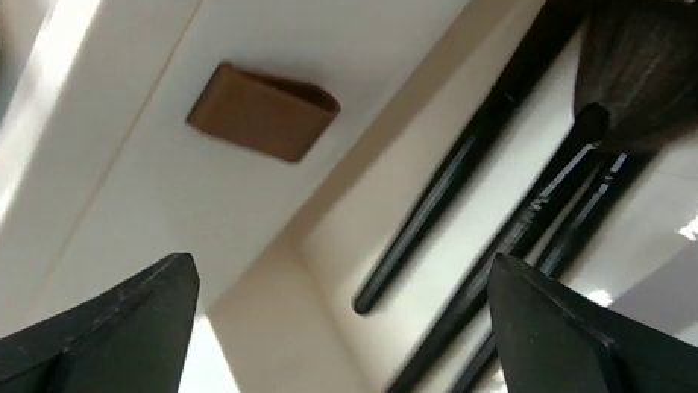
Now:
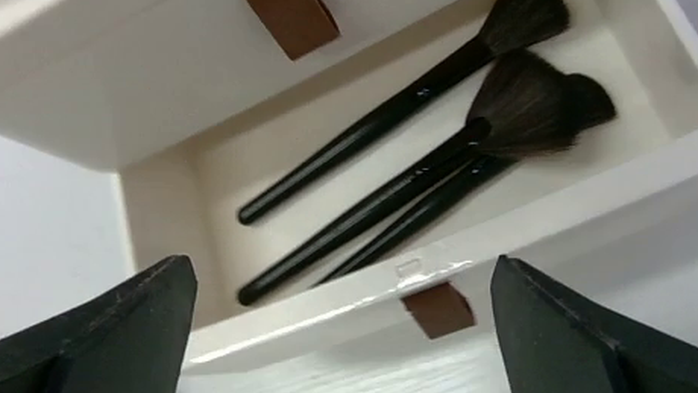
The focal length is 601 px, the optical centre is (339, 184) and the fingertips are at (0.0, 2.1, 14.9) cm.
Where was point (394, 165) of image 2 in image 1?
[506, 198]
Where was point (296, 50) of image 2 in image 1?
[292, 153]
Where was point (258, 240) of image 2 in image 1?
[388, 325]
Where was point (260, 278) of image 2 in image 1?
[402, 373]
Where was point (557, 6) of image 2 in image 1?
out of view
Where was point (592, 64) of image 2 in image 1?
out of view
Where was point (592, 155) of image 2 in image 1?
out of view
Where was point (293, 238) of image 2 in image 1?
[423, 318]
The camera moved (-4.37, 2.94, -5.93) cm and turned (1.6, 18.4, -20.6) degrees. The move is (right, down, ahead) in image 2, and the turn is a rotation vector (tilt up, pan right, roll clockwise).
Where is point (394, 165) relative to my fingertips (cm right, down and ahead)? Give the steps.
Match in image 1: (506, 198)
Lens distortion: small
Corrected for the turn = (506, 198) rotated by (-1.6, -18.4, 20.6) degrees = (295, 236)
Disparity in x = 295 - 394 = -99 px
Pixels from centre = 295 - 339 = -44 px
Depth = (focal length * move right - pixels from centre * move ahead) / disparity = (601 * (-4.37) - (-44) * (-5.93)) / (-99) = (-2626.37 - 260.92) / (-99) = -2887.29 / (-99) = 29.2 cm
Right of the camera = (x - centre x) * depth / focal length = (394 - 339) * 29.2 / 601 = 2.7 cm
Down from the camera = (y - centre y) * depth / focal length = (165 - 184) * 29.2 / 601 = -0.9 cm
Offset = (right, down, depth) - fingertips = (2.7, -0.9, 29.2) - (0.0, 2.1, 14.9) = (2.7, -3.0, 14.3) cm
Would closing now pinch that exact spot? no
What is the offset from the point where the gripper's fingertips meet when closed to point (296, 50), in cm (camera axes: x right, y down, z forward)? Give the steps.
Match in image 1: (292, 153)
Lens distortion: small
Corrected for the turn = (292, 153) rotated by (-1.6, -18.4, 20.6) degrees = (103, 116)
Disparity in x = 103 - 296 = -193 px
Pixels from centre = 103 - 339 = -236 px
Depth = (focal length * move right - pixels from centre * move ahead) / disparity = (601 * (-4.37) - (-236) * (-5.93)) / (-193) = (-2626.37 - 1399.48) / (-193) = -4025.85 / (-193) = 20.9 cm
Right of the camera = (x - centre x) * depth / focal length = (296 - 339) * 20.9 / 601 = -1.5 cm
Down from the camera = (y - centre y) * depth / focal length = (50 - 184) * 20.9 / 601 = -4.7 cm
Offset = (right, down, depth) - fingertips = (-1.5, -4.7, 20.9) - (0.0, 2.1, 14.9) = (-1.5, -6.8, 6.0) cm
Would closing now pinch that exact spot? no
